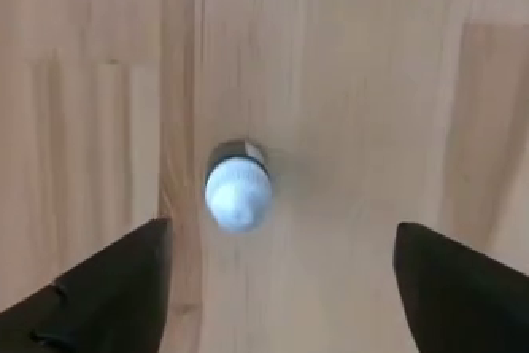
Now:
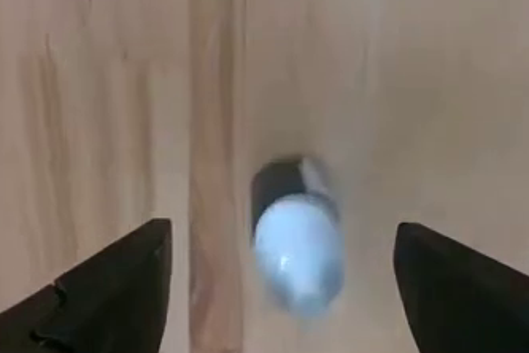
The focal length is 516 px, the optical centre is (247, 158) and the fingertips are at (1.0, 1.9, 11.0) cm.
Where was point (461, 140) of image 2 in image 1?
[367, 132]
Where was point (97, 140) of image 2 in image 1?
[88, 128]
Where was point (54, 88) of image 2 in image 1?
[57, 88]
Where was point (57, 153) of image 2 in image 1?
[57, 137]
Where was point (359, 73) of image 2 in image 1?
[288, 81]
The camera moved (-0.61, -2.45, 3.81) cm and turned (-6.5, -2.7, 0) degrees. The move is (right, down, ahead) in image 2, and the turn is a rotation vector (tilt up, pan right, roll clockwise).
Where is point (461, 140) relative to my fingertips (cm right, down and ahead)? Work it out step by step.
In image 1: (367, 132)
Lens distortion: small
With the camera's turn undone = (367, 132) rotated by (6.5, 2.7, 0) degrees = (395, 72)
Parallax in y = 72 - 140 = -68 px
Pixels from centre = 72 - 158 = -86 px
Depth = (focal length × move down - pixels from centre × move ahead) / parallax = (516 × (-2.45) - (-86) × 3.81) / (-68) = (-1264.2 - (-327.66)) / (-68) = -936.54 / (-68) = 13.8 cm
Right of the camera = (x - centre x) × depth / focal length = (461 - 247) × 13.8 / 516 = 5.7 cm
Down from the camera = (y - centre y) × depth / focal length = (140 - 158) × 13.8 / 516 = -0.5 cm
Offset = (right, down, depth) - fingertips = (5.7, -0.5, 13.8) - (1.0, 1.9, 11.0) = (4.7, -2.4, 2.8) cm
Would the fingertips close on that exact spot? no
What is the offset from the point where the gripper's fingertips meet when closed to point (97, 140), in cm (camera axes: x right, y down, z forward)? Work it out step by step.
In image 1: (88, 128)
Lens distortion: small
With the camera's turn undone = (88, 128) rotated by (6.5, 2.7, 0) degrees = (112, 69)
Parallax in y = 69 - 140 = -71 px
Pixels from centre = 69 - 158 = -89 px
Depth = (focal length × move down - pixels from centre × move ahead) / parallax = (516 × (-2.45) - (-89) × 3.81) / (-71) = (-1264.2 - (-339.09)) / (-71) = -925.11 / (-71) = 13.0 cm
Right of the camera = (x - centre x) × depth / focal length = (97 - 247) × 13.0 / 516 = -3.8 cm
Down from the camera = (y - centre y) × depth / focal length = (140 - 158) × 13.0 / 516 = -0.5 cm
Offset = (right, down, depth) - fingertips = (-3.8, -0.5, 13.0) - (1.0, 1.9, 11.0) = (-4.8, -2.4, 2.0) cm
Would the fingertips close on that exact spot? no
